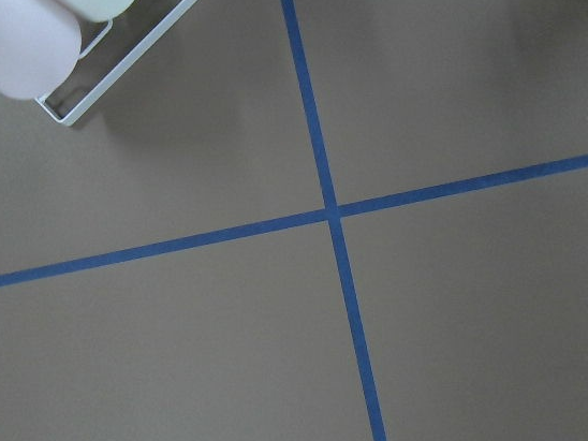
camera range to the spot at (50, 361) = 41.6 cm
camera range to the spot at (512, 71) = 40.0 cm
camera range to the spot at (339, 206) = 40.5 cm
